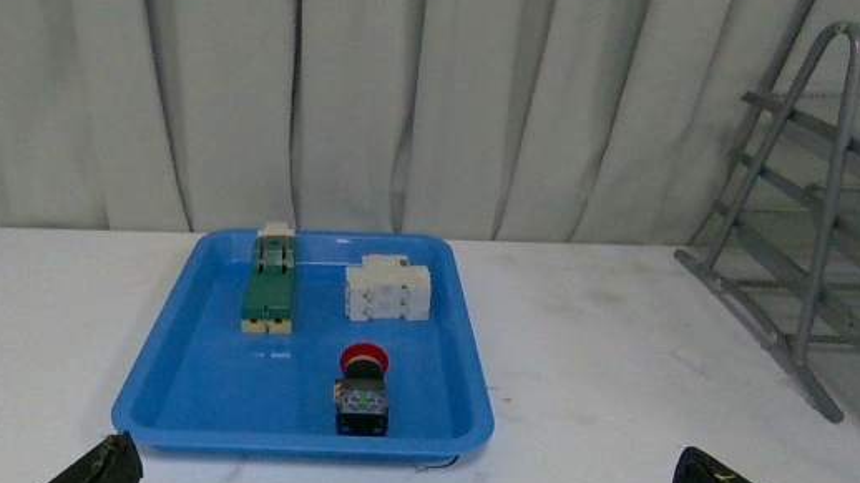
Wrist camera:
Question: L/R offset to the blue tray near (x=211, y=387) from the tips?
Answer: 10.6 centimeters left

Question: Estimate how much forward motion is left before the fingertips draw even with the blue tray.
Answer: about 34.6 centimeters

